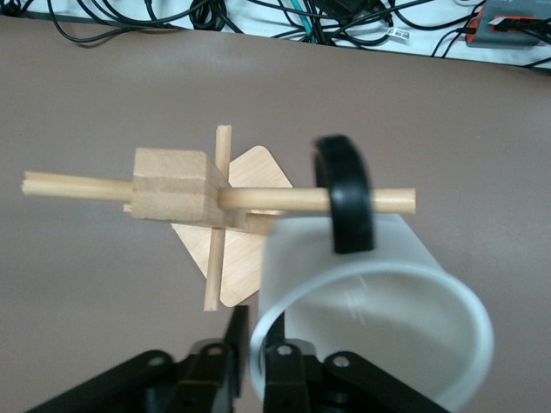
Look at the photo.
- How far is it from the surface at (x=273, y=312) over to the surface at (x=205, y=190)? Give it in centimetres. Digits only.
= 5.6
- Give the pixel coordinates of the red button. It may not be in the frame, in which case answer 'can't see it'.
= can't see it
